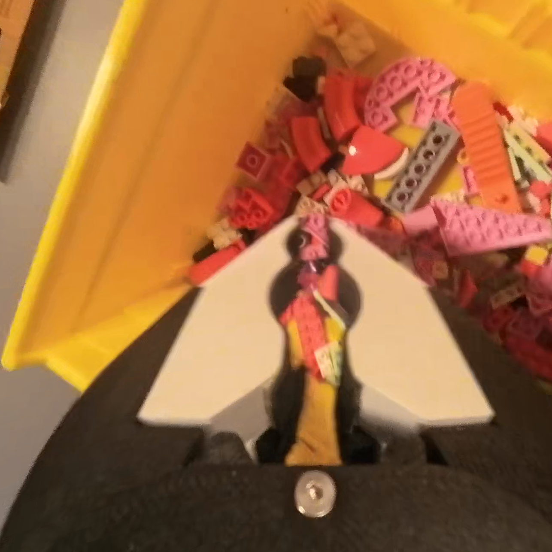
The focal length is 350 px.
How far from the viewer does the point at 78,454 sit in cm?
6.5

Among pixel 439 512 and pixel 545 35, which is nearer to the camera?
pixel 439 512

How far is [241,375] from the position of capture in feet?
0.24

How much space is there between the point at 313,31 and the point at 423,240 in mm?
121

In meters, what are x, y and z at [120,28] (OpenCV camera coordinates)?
(-0.043, -0.070, 0.101)

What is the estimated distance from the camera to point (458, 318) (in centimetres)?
8.1

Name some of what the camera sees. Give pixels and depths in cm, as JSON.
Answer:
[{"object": "pink brick", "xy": [315, 238], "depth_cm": 18.6}, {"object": "yellow bin", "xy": [99, 122], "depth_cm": 11.2}]

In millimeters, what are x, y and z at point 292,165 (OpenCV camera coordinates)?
(11, -61, 185)

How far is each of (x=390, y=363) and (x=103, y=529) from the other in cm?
5.4

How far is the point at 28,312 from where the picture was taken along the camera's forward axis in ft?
0.46

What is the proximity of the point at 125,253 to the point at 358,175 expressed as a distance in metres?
0.12

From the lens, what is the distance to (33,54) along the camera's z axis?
0.23 meters

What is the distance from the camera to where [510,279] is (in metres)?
0.17

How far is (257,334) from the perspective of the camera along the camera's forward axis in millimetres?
84

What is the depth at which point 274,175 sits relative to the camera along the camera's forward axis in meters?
0.19

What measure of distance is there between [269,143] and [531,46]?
0.13m
